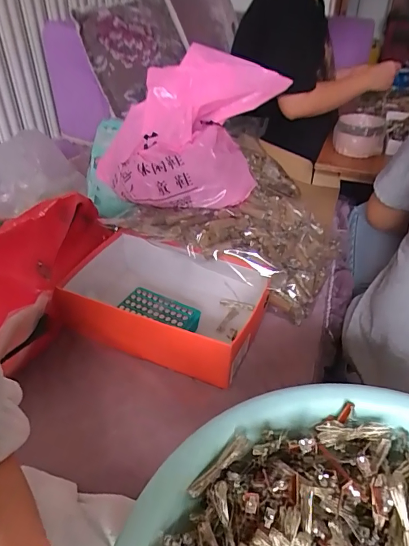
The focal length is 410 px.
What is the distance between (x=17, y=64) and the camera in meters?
1.254

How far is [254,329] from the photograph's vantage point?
0.661 meters

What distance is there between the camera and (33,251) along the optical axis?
66.1 centimetres

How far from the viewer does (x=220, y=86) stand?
72.8 cm

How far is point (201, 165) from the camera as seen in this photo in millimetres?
688

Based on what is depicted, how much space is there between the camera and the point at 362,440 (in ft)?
1.157

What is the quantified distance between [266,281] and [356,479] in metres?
0.390

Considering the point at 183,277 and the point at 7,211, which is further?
the point at 7,211

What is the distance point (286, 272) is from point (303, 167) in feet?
1.899

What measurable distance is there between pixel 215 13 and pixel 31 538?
4.765 ft

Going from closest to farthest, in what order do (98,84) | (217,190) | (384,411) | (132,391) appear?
(384,411), (132,391), (217,190), (98,84)

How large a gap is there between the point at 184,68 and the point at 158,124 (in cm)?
13.3

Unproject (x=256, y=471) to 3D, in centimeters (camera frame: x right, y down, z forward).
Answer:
(4.3, 16.4, 34.3)

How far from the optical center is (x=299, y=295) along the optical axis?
740mm

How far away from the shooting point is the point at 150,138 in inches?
27.25

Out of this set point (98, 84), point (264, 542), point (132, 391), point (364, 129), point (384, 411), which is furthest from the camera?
point (98, 84)

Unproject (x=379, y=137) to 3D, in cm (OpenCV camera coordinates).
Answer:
(43.7, -34.0, 103.3)

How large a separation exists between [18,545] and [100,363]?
1.293ft

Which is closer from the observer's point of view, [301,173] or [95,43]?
[95,43]

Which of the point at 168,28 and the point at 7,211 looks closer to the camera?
the point at 7,211

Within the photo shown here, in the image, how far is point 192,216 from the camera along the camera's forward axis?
2.434 ft

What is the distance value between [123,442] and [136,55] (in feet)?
3.353

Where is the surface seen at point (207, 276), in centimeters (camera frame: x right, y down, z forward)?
(0.6, 0.6, 73.8)
